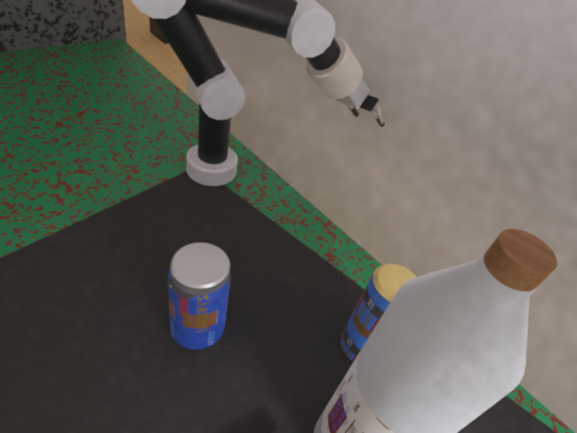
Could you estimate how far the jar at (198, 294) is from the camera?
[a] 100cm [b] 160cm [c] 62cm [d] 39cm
[d]
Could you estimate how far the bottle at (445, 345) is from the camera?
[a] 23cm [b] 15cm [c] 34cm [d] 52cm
[a]
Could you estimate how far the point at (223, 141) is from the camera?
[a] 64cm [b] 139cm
[a]
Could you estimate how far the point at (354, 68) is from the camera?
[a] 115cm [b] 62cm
[b]
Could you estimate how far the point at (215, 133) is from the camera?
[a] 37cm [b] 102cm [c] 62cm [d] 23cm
[c]
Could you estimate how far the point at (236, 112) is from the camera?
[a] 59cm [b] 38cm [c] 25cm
[a]
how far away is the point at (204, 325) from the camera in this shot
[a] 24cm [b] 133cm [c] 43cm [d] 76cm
[c]
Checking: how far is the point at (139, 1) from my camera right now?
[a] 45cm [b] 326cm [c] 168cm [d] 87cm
[a]
